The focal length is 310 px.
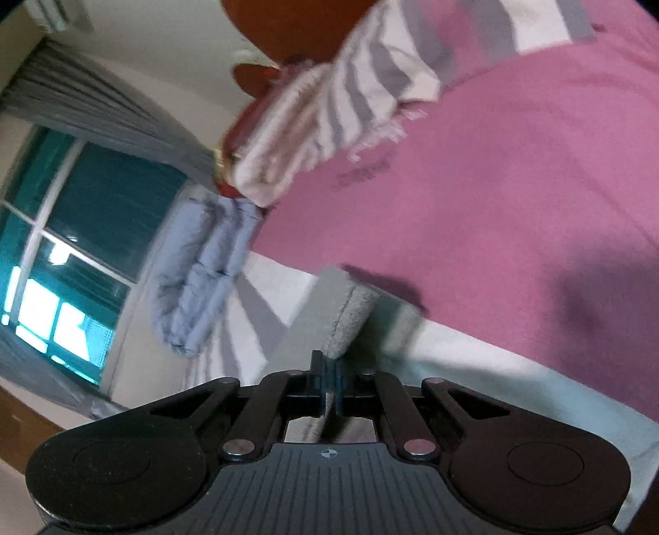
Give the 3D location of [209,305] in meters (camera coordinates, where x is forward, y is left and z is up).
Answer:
(0.935, 0.401, -0.072)

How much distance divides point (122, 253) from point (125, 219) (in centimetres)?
21.5

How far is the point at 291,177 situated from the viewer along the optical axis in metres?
0.902

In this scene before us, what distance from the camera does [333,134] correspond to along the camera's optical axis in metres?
0.562

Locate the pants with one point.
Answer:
(349, 317)

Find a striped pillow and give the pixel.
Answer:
(329, 119)

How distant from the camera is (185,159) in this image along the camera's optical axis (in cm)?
154.8

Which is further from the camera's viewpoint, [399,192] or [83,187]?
[83,187]

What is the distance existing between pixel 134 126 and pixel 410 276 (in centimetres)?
195.0

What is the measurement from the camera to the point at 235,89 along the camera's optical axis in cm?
129.3

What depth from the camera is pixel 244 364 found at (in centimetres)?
43.9

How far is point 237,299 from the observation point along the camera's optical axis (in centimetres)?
71.7

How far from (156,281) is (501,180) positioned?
38.78 inches

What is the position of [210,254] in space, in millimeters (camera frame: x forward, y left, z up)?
(925, 391, 94)

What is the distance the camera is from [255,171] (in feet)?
2.827

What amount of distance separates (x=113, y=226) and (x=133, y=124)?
0.651 m

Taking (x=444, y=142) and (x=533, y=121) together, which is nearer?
(x=533, y=121)

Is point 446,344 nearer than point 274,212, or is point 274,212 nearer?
point 446,344

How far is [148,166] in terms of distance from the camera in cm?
159.0
